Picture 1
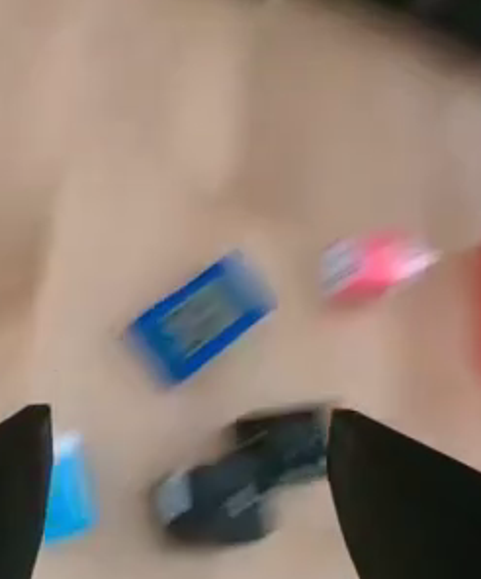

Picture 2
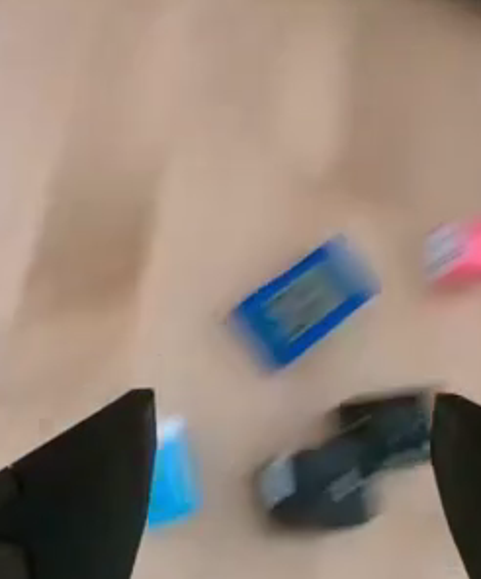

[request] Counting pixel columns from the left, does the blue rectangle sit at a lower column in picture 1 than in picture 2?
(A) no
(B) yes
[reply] (B)
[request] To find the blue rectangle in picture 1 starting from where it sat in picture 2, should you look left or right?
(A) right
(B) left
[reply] (B)
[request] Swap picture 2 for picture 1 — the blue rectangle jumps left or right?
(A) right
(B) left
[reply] (B)
